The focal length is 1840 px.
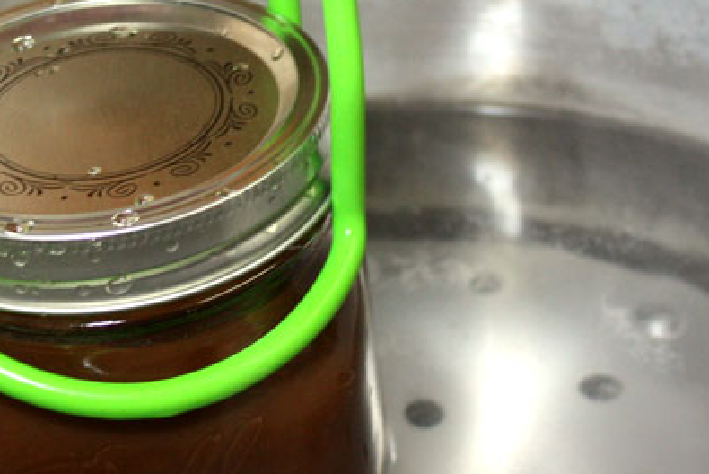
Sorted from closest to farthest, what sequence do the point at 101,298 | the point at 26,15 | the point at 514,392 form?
the point at 101,298 < the point at 26,15 < the point at 514,392

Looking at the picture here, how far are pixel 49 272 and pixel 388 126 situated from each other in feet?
0.80

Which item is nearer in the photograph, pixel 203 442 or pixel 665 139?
pixel 203 442

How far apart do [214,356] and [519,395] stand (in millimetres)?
165

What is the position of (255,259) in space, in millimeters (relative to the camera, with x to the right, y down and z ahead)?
(-21, 5, 396)

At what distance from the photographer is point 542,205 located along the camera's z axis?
598mm

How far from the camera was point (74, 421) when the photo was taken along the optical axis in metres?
0.39

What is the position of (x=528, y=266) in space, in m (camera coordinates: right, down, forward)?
(0.05, 0.01, 0.58)

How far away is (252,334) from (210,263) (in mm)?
25

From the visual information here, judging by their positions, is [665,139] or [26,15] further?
[665,139]

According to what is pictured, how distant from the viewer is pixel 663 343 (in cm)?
56

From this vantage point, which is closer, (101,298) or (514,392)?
(101,298)

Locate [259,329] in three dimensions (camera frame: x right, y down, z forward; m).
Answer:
(-0.02, 0.02, 0.41)

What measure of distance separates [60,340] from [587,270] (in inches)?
9.3

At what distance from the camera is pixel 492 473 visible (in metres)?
0.52

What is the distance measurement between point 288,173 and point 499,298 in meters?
0.19

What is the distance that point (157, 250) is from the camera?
0.38m

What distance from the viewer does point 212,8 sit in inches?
17.9

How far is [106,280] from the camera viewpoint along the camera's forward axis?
379 mm

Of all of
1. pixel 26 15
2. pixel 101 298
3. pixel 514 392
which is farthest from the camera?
pixel 514 392

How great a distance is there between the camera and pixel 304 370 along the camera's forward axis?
0.41 meters

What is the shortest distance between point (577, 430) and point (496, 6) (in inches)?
5.5

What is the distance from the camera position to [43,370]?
39 centimetres
